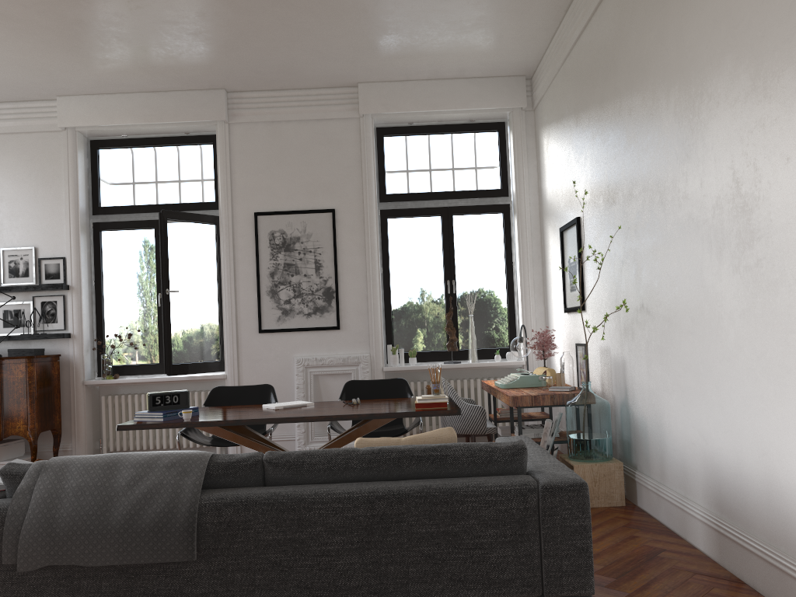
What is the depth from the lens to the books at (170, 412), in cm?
473.5
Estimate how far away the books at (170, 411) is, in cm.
473.6
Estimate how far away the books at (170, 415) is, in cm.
474.7
